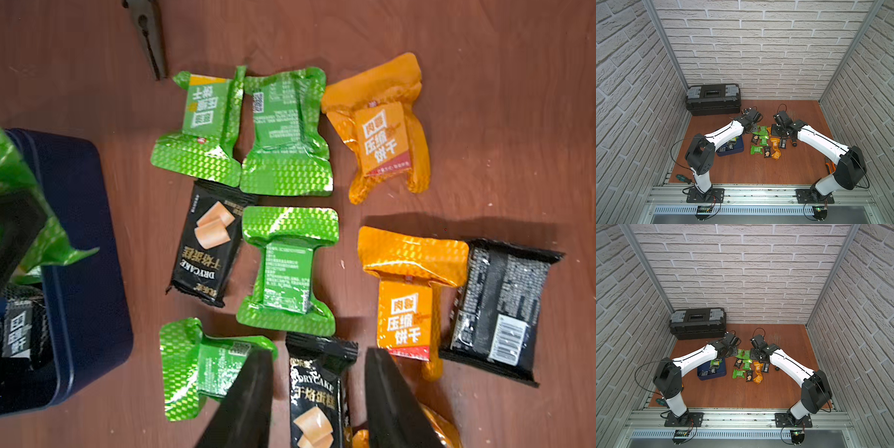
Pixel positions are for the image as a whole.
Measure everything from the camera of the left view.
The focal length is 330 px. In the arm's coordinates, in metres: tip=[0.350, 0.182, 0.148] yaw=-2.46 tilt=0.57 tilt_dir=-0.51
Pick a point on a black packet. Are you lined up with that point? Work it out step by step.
Black packet: at (317, 408)
Going straight down, the gripper lands at: (372, 276)
Error right in the image ≈ -0.034 m
Error up in the image ≈ -0.077 m
Image right, in the arm's axes = (cos(yaw), sin(yaw)) = (cos(-2.46), sin(-2.46)) = (-0.777, -0.630)
Image up, in the arm's axes = (-sin(yaw), cos(yaw)) = (0.630, -0.777)
Move = error right * image right + error up * image up = -0.034 * (-0.777, -0.630) + (-0.077) * (0.630, -0.777) = (-0.022, 0.081) m
New position = tip + move = (0.350, 0.182) + (-0.022, 0.081) = (0.328, 0.263) m
Length of the move = sqrt((-0.022)^2 + 0.081^2) = 0.084 m
Lined up (within 0.02 m)? 0.084 >= 0.02, so no
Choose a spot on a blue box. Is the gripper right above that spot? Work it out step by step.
Blue box: at (96, 306)
Going straight down, the gripper lands at: (372, 276)
Error right in the image ≈ -0.204 m
Error up in the image ≈ -0.026 m
Image right, in the arm's axes = (cos(yaw), sin(yaw)) = (cos(-2.46), sin(-2.46)) = (-0.777, -0.630)
Image up, in the arm's axes = (-sin(yaw), cos(yaw)) = (0.630, -0.777)
Move = error right * image right + error up * image up = -0.204 * (-0.777, -0.630) + (-0.026) * (0.630, -0.777) = (0.142, 0.149) m
New position = tip + move = (0.350, 0.182) + (0.142, 0.149) = (0.492, 0.331) m
Length of the move = sqrt(0.142^2 + 0.149^2) = 0.206 m
Lined up (within 0.02 m)? 0.206 >= 0.02, so no
